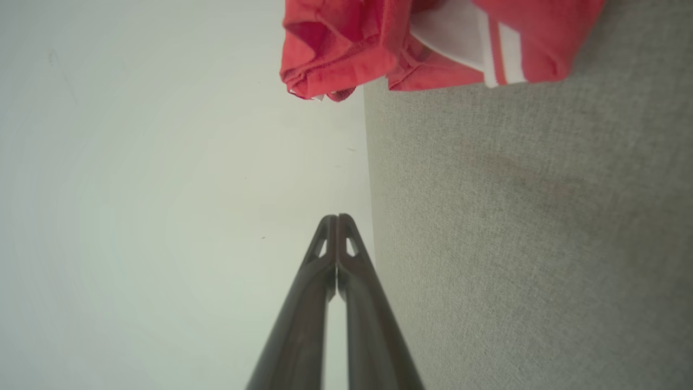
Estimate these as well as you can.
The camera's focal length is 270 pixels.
1. ok so the spot at pixel (x=331, y=110) and the spot at pixel (x=582, y=364), which one is further away from the camera in this shot
spot at pixel (x=331, y=110)
2. Length of the straight line joining the spot at pixel (x=632, y=103) and the spot at pixel (x=240, y=247)? I need it in m. Leave out the unit.
0.601
3. Distance between the spot at pixel (x=582, y=364) and the spot at pixel (x=331, y=110) please
I need it in m. Leave out the unit.
0.484
4. I want to know how far the spot at pixel (x=632, y=103) is from the camera. I need it in m. Leave out the unit.
0.076
5. Which is further into the scene, the spot at pixel (x=134, y=349) or the spot at pixel (x=60, y=129)?
spot at pixel (x=134, y=349)
6. Find the depth of the spot at pixel (x=520, y=197). I need it in m. Leave out the unit.
0.125
